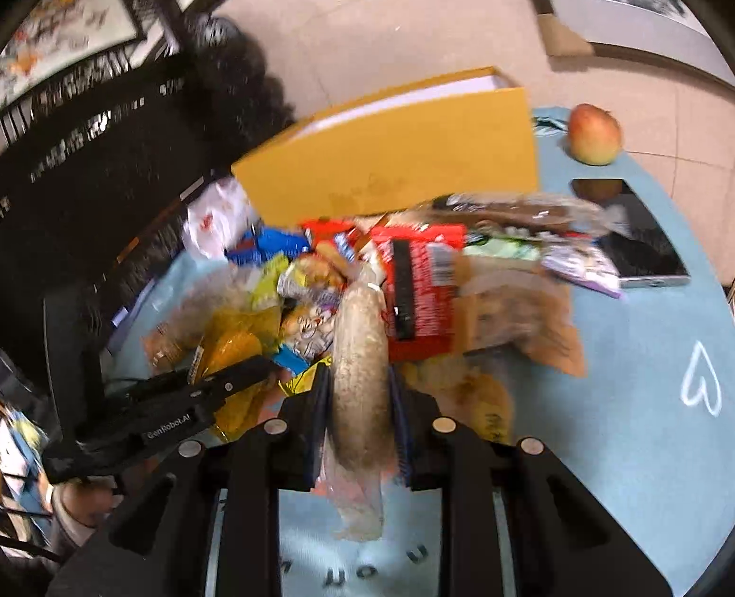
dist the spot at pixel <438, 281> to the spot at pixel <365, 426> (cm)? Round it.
About 10 cm.

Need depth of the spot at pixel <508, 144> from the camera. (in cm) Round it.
About 19 cm.

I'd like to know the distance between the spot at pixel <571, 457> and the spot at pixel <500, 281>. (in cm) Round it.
About 10 cm.

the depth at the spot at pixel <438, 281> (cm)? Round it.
About 17 cm.

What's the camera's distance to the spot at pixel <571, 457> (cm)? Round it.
About 10 cm.

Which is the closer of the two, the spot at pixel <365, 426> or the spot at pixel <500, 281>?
The spot at pixel <365, 426>.

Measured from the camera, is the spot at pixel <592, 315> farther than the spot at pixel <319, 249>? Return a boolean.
False

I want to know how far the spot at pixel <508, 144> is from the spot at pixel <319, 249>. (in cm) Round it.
About 17 cm.

